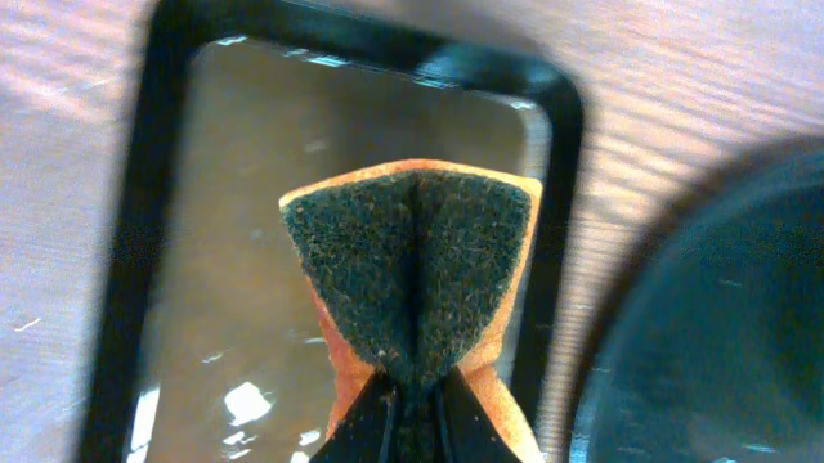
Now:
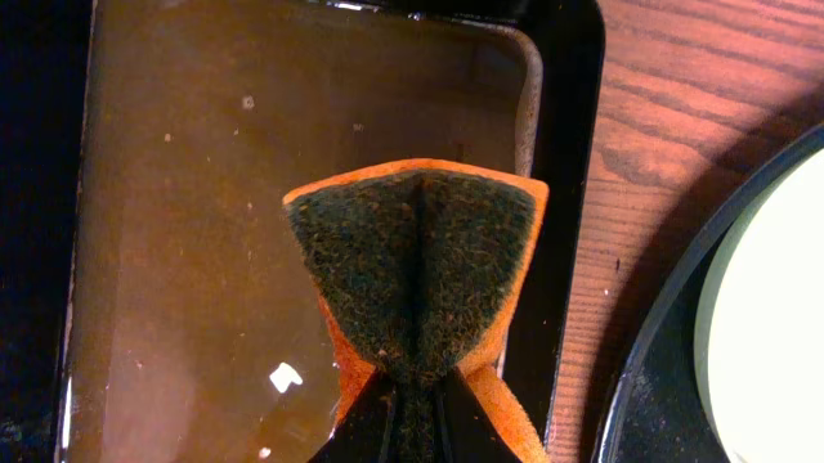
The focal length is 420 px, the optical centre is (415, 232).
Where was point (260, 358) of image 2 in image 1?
[309, 353]
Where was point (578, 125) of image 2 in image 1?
[568, 178]
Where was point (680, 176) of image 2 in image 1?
[643, 218]
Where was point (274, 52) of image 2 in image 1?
[336, 108]
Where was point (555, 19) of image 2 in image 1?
[552, 99]
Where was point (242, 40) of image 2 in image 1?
[311, 98]
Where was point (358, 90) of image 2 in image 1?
[399, 141]
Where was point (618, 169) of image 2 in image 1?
[594, 209]
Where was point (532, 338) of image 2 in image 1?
[530, 339]
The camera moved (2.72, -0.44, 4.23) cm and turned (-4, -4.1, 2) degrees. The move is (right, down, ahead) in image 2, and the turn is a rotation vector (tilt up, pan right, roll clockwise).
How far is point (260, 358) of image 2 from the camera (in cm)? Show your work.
Match in image 1: (309, 353)
Lens distortion: small
With the camera's turn undone = (309, 353) rotated by (4, 4.1, -2) degrees = (346, 323)
Shift in x = 346 - 260 = 86 px
Pixels from centre = 346 - 415 = -69 px
Depth = (focal length * move right - pixels from centre * move ahead) / shift = (420 * 2.72 - (-69) * 4.23) / 86 = (1142.4 - (-291.87)) / 86 = 1434.27 / 86 = 16.7 cm
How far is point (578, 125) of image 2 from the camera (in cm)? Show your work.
Match in image 1: (568, 178)
Lens distortion: small
With the camera's turn undone = (568, 178) rotated by (4, 4.1, -2) degrees = (603, 140)
Shift in x = 603 - 578 = 25 px
Pixels from centre = 603 - 415 = 188 px
Depth = (focal length * move right - pixels from centre * move ahead) / shift = (420 * 2.72 - 188 * 4.23) / 25 = (1142.4 - 795.24) / 25 = 347.16 / 25 = 13.9 cm
